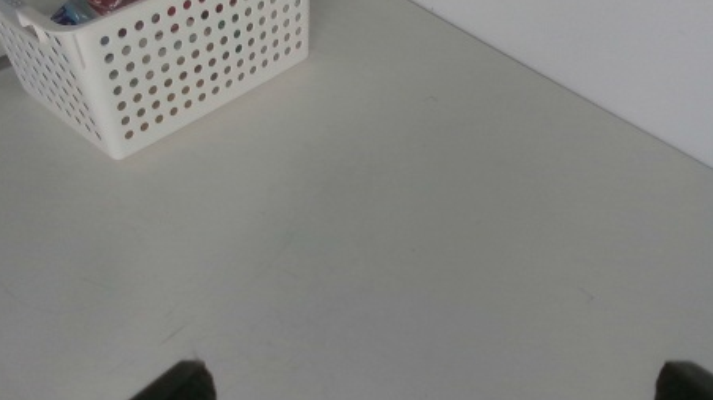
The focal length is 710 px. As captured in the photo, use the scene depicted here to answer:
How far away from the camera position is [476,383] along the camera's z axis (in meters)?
0.487

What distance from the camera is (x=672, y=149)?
67.1 cm

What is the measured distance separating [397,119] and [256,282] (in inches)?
9.30

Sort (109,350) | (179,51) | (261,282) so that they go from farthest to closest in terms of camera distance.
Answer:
1. (179,51)
2. (261,282)
3. (109,350)

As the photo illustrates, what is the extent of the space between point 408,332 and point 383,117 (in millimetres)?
254

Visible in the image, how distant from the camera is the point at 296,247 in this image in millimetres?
575

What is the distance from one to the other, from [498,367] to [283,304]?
6.44 inches

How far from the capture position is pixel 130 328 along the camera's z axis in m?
0.515

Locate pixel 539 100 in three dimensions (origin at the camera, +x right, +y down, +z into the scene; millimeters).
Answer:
(186, -101, 722)

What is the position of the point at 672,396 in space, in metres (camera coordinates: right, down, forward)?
(0.048, 0.030, 0.106)

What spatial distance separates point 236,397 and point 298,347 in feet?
0.182

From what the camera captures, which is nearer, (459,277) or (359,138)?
(459,277)

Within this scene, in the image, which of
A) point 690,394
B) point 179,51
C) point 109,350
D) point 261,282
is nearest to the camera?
point 690,394

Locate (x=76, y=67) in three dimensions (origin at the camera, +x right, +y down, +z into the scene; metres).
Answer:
(-0.208, -0.099, 0.548)

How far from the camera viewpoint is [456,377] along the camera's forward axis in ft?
1.608

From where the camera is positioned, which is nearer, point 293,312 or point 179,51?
point 293,312

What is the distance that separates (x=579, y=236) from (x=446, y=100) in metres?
0.210

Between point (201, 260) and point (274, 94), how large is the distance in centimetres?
22.5

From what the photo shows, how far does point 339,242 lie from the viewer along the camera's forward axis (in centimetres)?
57.9

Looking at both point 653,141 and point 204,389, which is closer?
point 204,389

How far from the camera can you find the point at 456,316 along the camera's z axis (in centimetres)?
52.8

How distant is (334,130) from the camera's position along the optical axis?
2.241 ft

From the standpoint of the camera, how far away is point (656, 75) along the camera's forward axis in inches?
25.34
